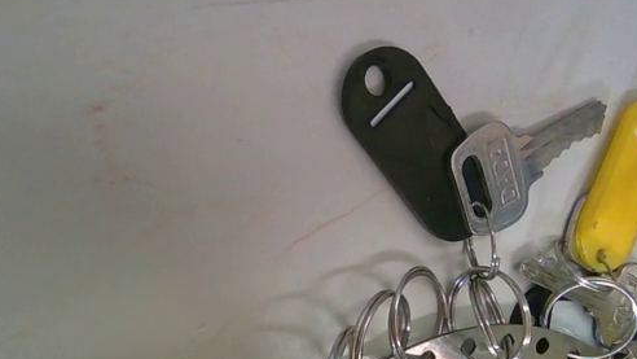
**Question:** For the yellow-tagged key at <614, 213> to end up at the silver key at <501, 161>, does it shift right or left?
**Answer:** left

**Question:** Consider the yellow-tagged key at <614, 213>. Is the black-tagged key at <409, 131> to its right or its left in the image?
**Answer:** left

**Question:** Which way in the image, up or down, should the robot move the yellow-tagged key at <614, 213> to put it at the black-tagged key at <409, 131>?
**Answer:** up

